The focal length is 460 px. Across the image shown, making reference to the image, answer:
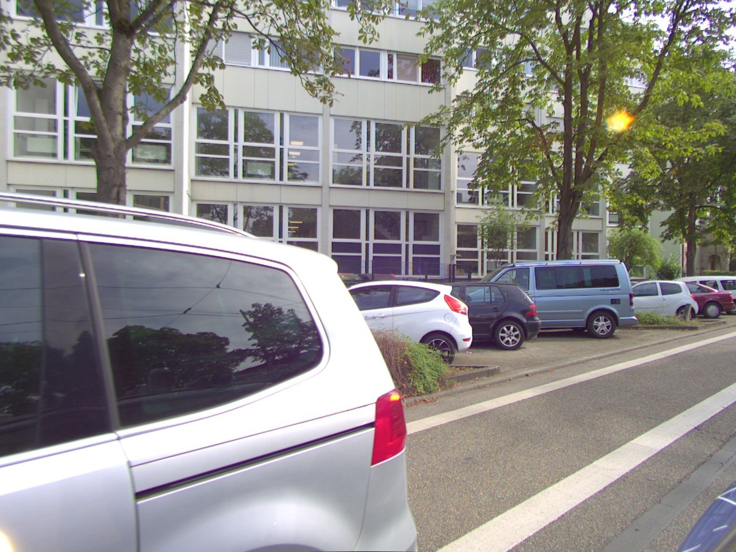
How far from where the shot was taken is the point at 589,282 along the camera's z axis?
11.5m

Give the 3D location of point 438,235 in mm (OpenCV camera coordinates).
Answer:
(3323, -1809, 21028)

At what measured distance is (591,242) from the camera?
2968 cm

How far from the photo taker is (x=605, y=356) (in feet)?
29.0

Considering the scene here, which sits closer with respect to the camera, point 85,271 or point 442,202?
point 85,271

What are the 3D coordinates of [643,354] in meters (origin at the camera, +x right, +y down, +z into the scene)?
(5.41, 1.48, 8.95)

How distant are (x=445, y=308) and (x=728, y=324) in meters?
12.1

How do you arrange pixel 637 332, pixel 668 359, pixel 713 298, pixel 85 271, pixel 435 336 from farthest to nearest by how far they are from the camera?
pixel 713 298
pixel 637 332
pixel 668 359
pixel 435 336
pixel 85 271

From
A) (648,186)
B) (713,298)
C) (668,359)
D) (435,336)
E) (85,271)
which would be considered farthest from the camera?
(648,186)

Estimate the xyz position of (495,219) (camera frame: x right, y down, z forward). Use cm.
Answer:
(607, -257, 2146)

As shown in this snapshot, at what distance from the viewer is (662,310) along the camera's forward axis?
15951 mm

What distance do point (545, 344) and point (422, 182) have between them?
41.7ft

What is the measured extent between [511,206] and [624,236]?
10.1 meters

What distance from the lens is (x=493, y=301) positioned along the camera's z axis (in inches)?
446

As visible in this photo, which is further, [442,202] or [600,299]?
[442,202]

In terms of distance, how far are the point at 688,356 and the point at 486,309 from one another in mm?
3797

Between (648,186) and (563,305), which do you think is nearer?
(563,305)

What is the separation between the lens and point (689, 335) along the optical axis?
12063 millimetres

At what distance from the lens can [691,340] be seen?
11.0 m

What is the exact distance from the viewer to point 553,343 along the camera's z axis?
407 inches

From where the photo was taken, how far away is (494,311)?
9731mm

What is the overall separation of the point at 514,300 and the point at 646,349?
2864 mm

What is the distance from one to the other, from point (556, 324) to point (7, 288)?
12.1 metres
